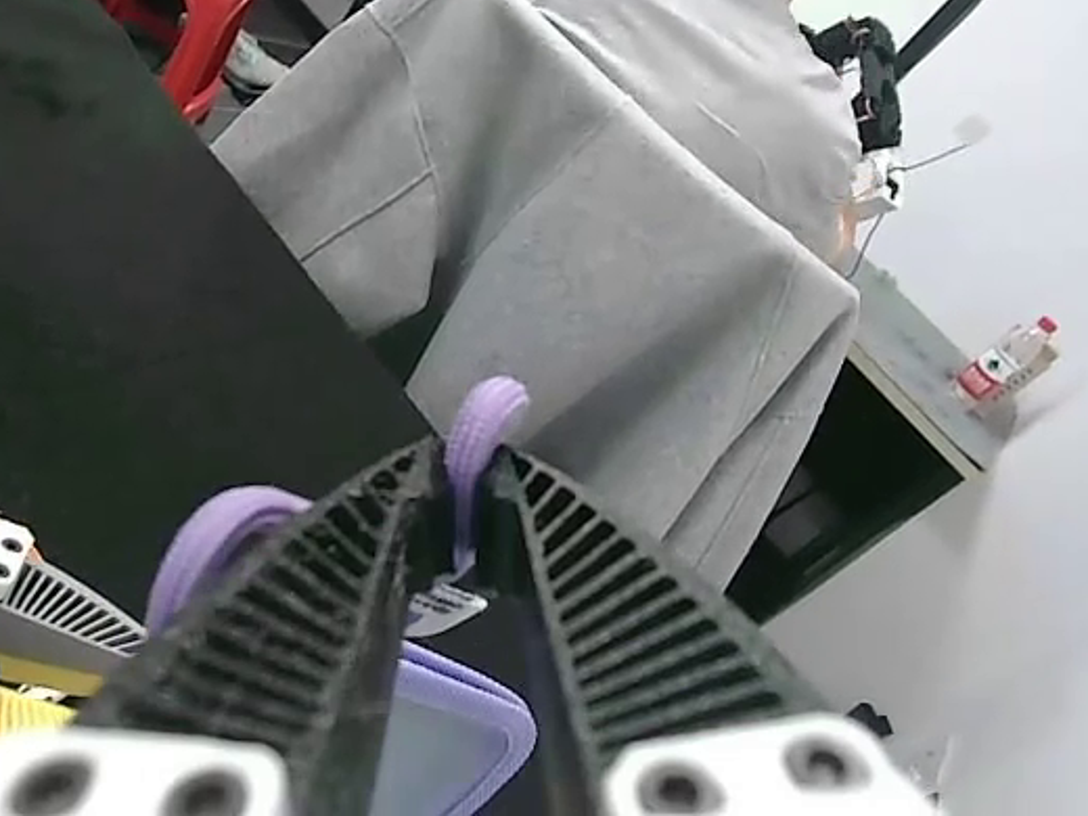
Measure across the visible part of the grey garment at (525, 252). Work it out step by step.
Actual span ≈ 55.8 cm
Edge pixels: (306, 57), (783, 481)
Apparent span = √((783 - 306)² + (481 - 57)²) = 638 px
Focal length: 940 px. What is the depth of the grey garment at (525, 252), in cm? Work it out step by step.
Distance = focal length · actual span / apparent span = 940 · 55.8 / 638 = 82.2 cm
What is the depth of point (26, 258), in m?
0.558
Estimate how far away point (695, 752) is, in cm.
7.7
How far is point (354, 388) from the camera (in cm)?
65.2
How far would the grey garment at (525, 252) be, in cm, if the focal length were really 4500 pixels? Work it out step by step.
Distance = focal length · actual span / apparent span = 4500 · 55.8 / 638 = 393.6 cm
